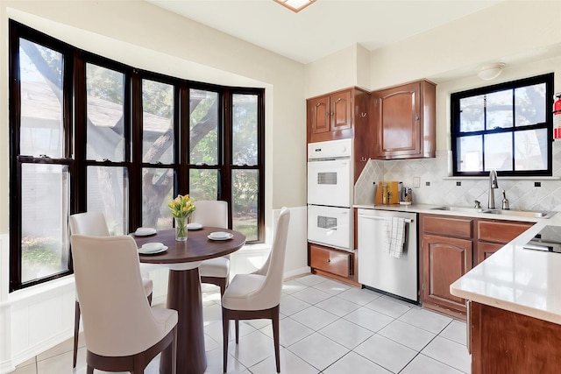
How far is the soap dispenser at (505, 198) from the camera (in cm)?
272.3
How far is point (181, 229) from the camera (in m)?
2.045
